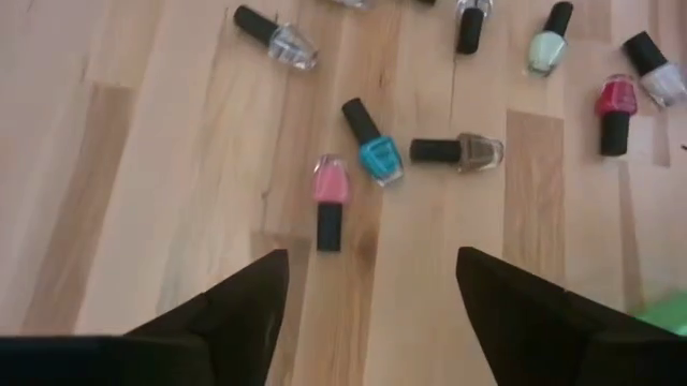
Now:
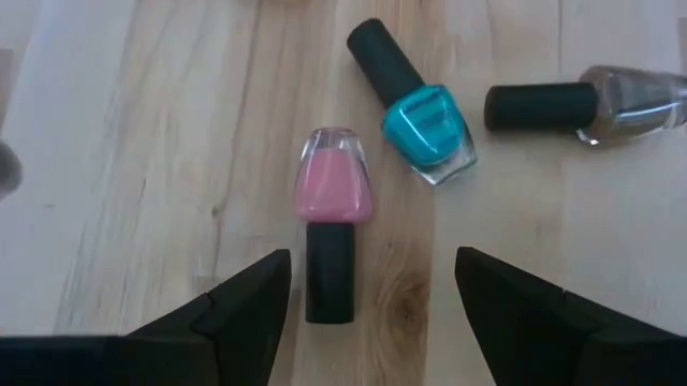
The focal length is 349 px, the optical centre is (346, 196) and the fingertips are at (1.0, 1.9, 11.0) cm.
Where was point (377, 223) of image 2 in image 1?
[353, 204]
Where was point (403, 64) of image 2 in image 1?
[370, 124]
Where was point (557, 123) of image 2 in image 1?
[443, 160]
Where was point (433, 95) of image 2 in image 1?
[384, 142]
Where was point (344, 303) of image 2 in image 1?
[335, 243]
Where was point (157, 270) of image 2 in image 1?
[229, 227]
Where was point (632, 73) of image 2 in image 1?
[477, 139]
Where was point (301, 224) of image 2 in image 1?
[314, 203]
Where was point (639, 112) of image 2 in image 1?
[479, 158]
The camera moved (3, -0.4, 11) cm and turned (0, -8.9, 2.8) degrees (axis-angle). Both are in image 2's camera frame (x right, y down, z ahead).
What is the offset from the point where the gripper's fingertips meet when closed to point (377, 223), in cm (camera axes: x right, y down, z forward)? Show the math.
Same point in image 1: (353, 204)
Lens distortion: small
Corrected for the turn = (353, 204) rotated by (0, 8.9, -2.8) degrees = (408, 202)
Shift in x = 408 − 377 = 31 px
Pixels from centre = 408 − 346 = 62 px
Depth = (focal length × move right − pixels from centre × move ahead) ÷ shift = (349 × 3 − 62 × 11) ÷ 31 = (1047 − 682) ÷ 31 = 365 ÷ 31 = 11.8 cm
Right of the camera = (x − centre x) × depth ÷ focal length = (377 − 346) × 11.8 ÷ 349 = 1.0 cm
Down from the camera = (y − centre y) × depth ÷ focal length = (223 − 196) × 11.8 ÷ 349 = 0.9 cm
Offset = (right, down, depth) − fingertips = (1.0, 0.9, 11.8) − (1.0, 1.9, 11.0) = (0.0, -1.0, 0.8) cm
Between the fingers? maybe
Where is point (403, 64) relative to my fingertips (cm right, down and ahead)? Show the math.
Same point in image 1: (370, 124)
Lens distortion: small
Corrected for the turn = (370, 124) rotated by (0, 8.9, -2.8) degrees = (422, 120)
Shift in y = 120 − 64 = 56 px
Pixels from centre = 120 − 196 = -76 px
Depth = (focal length × move down − pixels from centre × move ahead) ÷ shift = (349 × (-0.4) − (-76) × 11) ÷ 56 = (-139.6 − (-836)) ÷ 56 = 696.4 ÷ 56 = 12.4 cm
Right of the camera = (x − centre x) × depth ÷ focal length = (403 − 346) × 12.4 ÷ 349 = 2.0 cm
Down from the camera = (y − centre y) × depth ÷ focal length = (64 − 196) × 12.4 ÷ 349 = -4.7 cm
Offset = (right, down, depth) − fingertips = (2.0, -4.7, 12.4) − (1.0, 1.9, 11.0) = (1.0, -6.6, 1.4) cm
Between the fingers? no
